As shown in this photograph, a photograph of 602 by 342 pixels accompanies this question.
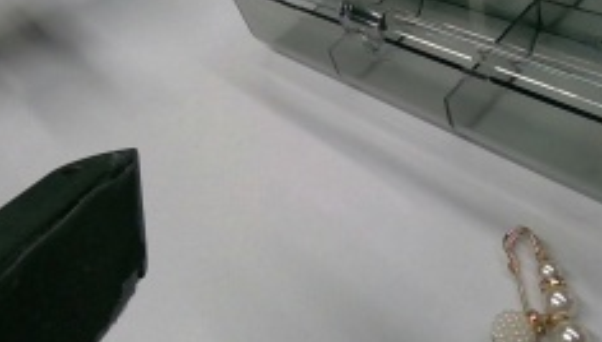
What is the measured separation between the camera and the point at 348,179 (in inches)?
8.28

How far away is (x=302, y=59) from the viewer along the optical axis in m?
0.25

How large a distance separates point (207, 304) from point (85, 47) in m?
0.21

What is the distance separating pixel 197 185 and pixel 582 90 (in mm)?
154

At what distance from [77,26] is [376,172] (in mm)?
245

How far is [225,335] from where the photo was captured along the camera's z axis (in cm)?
18.9

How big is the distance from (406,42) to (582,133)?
0.204ft

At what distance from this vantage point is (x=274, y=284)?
194 millimetres

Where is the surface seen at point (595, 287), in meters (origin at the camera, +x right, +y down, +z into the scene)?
(0.086, 0.034, 0.156)

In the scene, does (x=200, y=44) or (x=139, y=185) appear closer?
(x=139, y=185)

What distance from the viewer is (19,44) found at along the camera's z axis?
1.209 feet

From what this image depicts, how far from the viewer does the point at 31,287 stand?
66mm

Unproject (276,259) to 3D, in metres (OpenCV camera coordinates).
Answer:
(-0.008, 0.031, 0.200)

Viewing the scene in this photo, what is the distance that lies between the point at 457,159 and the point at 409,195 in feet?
0.07

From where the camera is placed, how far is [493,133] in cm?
18.4

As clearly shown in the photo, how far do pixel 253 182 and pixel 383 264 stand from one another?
0.221 feet

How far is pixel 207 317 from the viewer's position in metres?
0.20

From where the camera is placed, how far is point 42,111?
1.017 feet

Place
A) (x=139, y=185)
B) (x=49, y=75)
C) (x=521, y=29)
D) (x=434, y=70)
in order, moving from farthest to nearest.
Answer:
(x=49, y=75)
(x=521, y=29)
(x=434, y=70)
(x=139, y=185)

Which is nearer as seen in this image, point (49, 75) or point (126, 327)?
point (126, 327)

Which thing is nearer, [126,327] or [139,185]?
[139,185]

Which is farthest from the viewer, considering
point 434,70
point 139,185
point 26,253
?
point 434,70

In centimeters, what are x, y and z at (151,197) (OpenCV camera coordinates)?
(-6.2, 1.1, 24.0)
